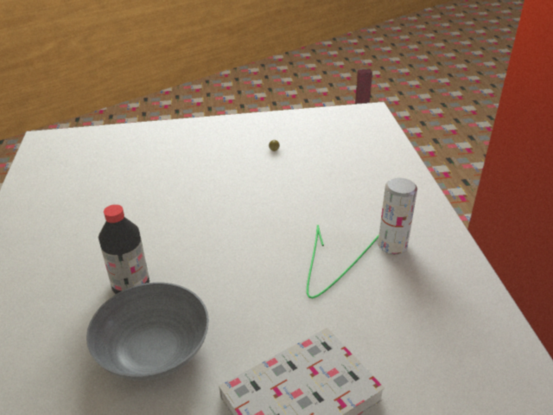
Who's farther from the camera here, the can at pixel [397, 215] or the book at pixel [305, 382]? Format: JSON -> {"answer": "can"}
The book at pixel [305, 382] to the can at pixel [397, 215], how far? Measure in centimeters. Format: JSON -> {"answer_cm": 33.4}
At what distance from the camera does the bottle at pixel [122, 250] appear? Measure in centimeters. Format: JSON -> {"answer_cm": 85.9}
